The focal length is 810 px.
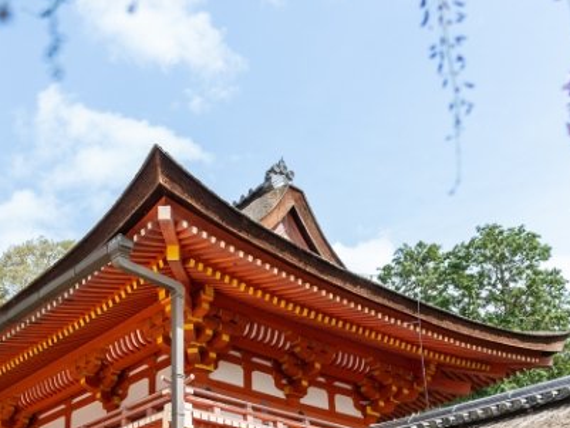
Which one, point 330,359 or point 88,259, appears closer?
point 88,259

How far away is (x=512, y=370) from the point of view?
15379 millimetres

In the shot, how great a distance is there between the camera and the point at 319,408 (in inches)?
525

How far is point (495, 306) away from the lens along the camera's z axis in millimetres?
31492

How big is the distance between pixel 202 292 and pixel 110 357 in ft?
8.23

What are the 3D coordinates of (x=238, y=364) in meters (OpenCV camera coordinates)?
(-0.72, 2.31, 12.40)

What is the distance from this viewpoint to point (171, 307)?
11.1 m

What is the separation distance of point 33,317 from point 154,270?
2251mm

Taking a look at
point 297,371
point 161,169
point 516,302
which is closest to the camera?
point 161,169

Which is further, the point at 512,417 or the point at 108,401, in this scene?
the point at 108,401

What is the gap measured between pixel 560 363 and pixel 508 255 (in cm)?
518

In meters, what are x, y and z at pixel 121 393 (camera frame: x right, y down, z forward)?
(-2.65, 2.91, 12.92)

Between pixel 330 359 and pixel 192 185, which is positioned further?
pixel 330 359

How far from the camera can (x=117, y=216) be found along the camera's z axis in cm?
1124

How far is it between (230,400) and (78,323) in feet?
9.39

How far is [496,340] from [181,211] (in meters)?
6.80

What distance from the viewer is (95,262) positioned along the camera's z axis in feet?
33.8

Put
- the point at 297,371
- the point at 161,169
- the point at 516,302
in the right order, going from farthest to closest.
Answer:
the point at 516,302, the point at 297,371, the point at 161,169

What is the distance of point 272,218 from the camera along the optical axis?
53.2 ft

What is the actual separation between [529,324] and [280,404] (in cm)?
1926

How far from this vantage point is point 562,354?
28.5 metres

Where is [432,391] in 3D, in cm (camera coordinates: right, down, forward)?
(283, 342, 1580)

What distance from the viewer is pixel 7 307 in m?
12.1
